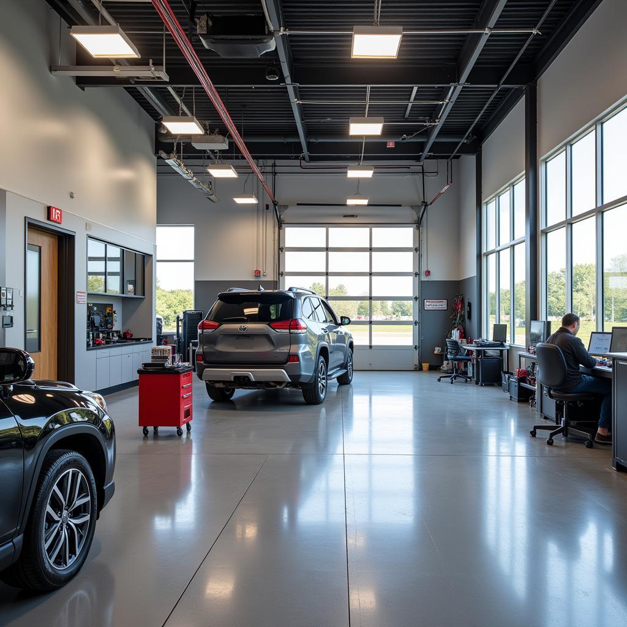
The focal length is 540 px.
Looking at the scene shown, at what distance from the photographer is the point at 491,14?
23.0 feet

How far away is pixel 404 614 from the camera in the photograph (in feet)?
7.64

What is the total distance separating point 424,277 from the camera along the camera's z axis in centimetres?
1470

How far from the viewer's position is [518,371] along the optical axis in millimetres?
8891

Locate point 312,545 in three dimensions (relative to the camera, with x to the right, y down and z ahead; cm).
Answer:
(-1, 130, 305)

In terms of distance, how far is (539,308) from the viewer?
30.0 ft

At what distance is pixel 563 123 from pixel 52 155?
742cm

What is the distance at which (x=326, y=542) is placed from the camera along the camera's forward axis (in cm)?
311

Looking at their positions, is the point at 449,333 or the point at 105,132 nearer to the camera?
the point at 105,132

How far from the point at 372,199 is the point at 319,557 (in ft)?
41.7

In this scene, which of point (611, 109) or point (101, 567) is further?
point (611, 109)

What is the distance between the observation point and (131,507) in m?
3.70

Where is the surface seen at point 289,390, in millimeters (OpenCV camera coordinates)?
(-447, 1420, 10055)

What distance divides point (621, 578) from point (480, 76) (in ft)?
27.9

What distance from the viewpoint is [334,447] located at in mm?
5422

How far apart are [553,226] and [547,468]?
16.7 feet

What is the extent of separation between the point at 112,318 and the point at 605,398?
817 cm

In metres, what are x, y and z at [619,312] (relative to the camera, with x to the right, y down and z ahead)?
(3.75, -0.01, 6.68)

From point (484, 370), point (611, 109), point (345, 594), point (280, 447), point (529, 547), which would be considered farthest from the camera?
point (484, 370)

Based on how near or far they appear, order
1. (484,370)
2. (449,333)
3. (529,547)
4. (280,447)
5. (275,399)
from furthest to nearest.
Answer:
(449,333) > (484,370) > (275,399) > (280,447) > (529,547)

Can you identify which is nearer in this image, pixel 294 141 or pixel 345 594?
pixel 345 594

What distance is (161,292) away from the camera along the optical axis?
48.3 ft

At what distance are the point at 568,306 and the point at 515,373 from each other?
1842 millimetres
